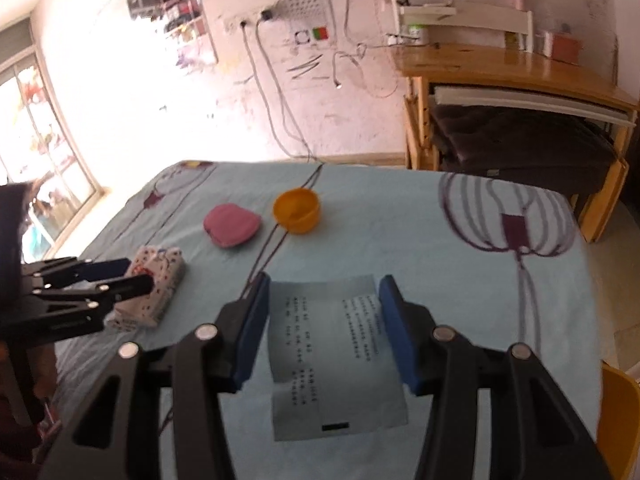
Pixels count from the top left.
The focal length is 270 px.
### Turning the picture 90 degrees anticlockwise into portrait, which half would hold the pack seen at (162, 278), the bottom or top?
bottom

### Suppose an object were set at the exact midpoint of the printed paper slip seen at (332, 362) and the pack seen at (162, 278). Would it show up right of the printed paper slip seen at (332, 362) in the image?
no

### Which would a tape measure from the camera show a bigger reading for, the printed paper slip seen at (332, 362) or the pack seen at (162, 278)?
the pack

